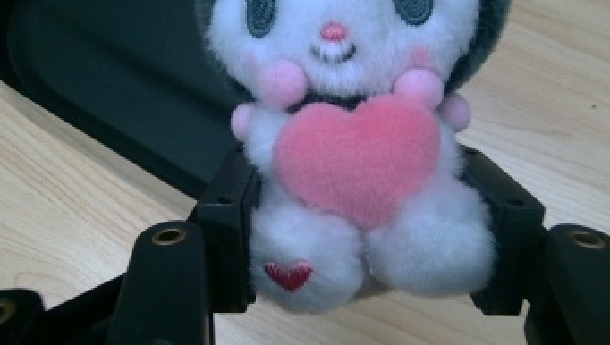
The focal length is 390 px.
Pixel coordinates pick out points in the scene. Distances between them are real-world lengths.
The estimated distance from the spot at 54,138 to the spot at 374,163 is 25.1 cm.
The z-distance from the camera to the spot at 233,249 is 7.6 cm.
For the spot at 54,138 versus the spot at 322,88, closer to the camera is the spot at 322,88.
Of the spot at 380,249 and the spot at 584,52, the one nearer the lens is the spot at 380,249.
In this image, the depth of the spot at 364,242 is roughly 7.8 cm.
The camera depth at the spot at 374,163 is 7.4 cm.
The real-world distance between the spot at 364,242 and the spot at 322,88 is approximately 3.3 cm.
